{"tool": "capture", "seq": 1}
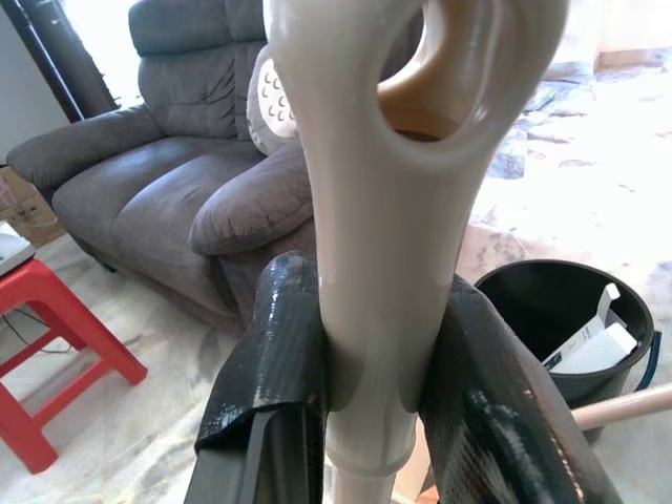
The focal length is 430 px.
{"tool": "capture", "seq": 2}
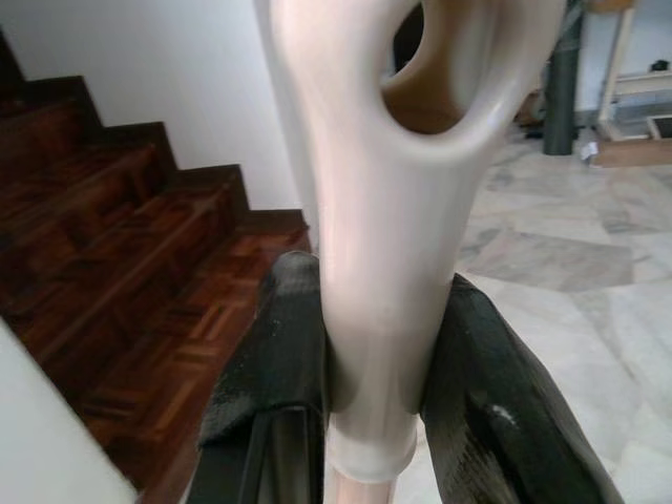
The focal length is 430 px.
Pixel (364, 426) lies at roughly three inches from the camera.
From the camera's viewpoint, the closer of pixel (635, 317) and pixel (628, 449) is pixel (628, 449).
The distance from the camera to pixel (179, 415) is thirty-one inches.
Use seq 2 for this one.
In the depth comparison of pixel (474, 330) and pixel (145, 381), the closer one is pixel (474, 330).
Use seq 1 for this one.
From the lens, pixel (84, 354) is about fifty-four inches away.
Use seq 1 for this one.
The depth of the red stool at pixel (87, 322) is forty-three inches.
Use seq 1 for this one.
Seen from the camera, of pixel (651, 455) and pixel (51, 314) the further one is pixel (51, 314).
